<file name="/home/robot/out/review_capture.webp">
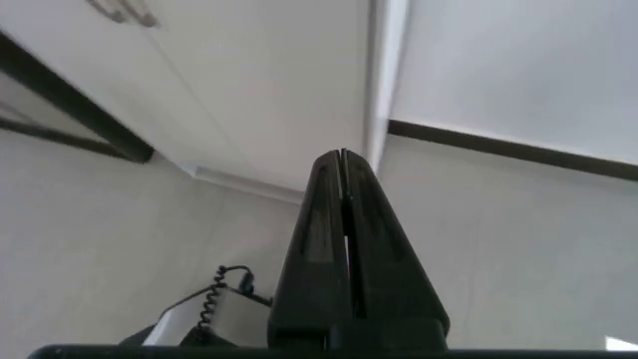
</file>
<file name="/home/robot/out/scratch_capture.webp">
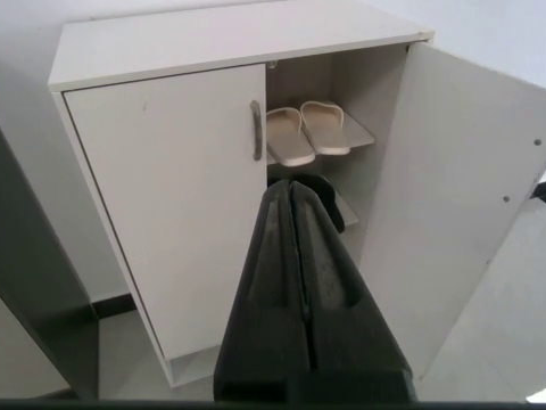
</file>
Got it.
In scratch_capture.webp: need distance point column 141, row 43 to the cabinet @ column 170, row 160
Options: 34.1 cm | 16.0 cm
16.0 cm
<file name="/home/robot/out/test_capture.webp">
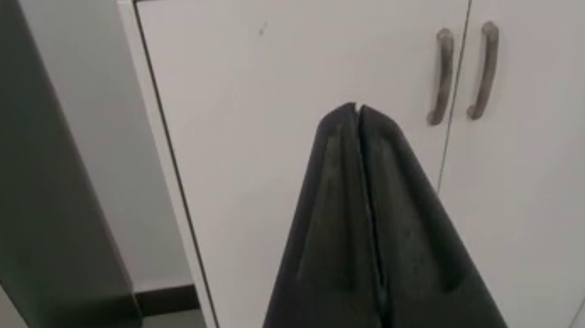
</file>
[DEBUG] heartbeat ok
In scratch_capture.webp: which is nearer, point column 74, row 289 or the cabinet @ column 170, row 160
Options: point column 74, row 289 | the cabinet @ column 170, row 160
the cabinet @ column 170, row 160
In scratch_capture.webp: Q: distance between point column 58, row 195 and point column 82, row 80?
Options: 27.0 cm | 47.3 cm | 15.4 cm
47.3 cm
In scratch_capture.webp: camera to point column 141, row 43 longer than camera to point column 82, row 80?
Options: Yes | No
Yes
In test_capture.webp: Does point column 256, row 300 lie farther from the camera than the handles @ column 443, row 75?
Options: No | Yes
Yes
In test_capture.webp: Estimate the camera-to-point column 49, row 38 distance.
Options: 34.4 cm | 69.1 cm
69.1 cm
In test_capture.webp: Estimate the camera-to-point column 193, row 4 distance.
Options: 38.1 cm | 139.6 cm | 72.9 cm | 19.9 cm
38.1 cm
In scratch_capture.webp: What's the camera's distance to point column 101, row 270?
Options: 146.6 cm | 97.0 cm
97.0 cm
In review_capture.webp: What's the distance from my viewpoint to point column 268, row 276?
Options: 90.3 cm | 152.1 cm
90.3 cm
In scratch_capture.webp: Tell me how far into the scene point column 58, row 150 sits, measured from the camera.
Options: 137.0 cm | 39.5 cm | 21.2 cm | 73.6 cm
73.6 cm
